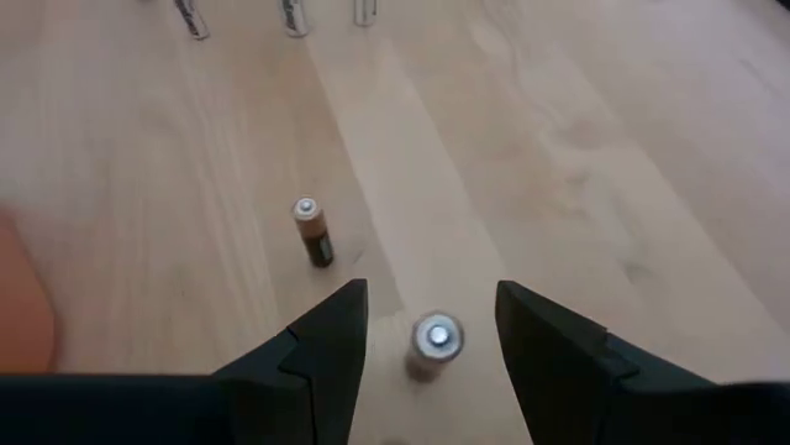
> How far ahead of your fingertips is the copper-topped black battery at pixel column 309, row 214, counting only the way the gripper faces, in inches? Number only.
1
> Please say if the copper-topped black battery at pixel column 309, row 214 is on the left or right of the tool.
left
